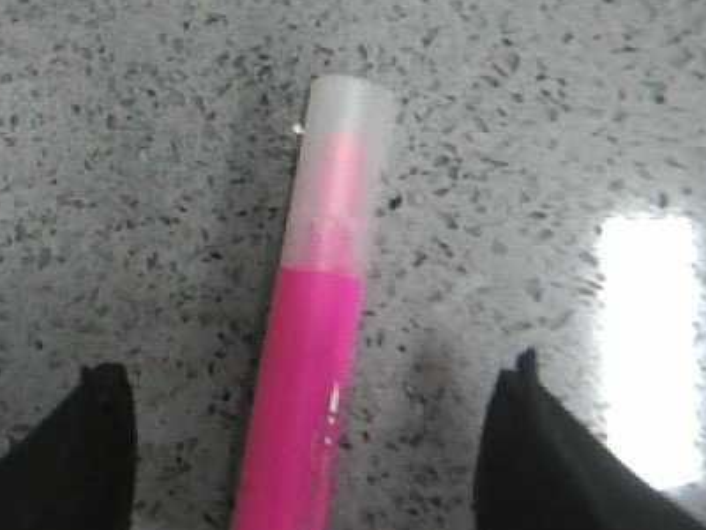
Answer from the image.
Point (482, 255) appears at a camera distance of 16.0 cm.
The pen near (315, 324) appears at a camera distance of 14.9 cm.
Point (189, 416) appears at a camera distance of 16.3 cm.
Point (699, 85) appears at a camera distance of 15.8 cm.
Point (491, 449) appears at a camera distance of 11.1 cm.
